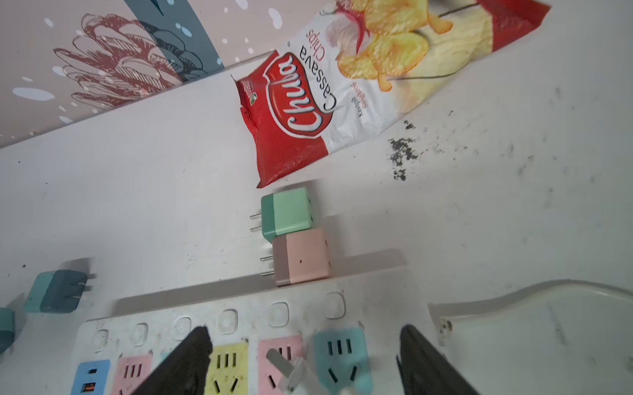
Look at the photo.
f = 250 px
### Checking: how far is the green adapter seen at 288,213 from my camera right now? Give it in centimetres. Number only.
22.4

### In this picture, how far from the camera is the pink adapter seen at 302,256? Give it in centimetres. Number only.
20.5

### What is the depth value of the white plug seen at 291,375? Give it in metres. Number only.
0.139

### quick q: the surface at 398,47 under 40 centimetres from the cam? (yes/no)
Yes

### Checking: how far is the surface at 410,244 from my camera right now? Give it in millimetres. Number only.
213

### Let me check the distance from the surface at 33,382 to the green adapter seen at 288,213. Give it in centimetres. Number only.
31.2

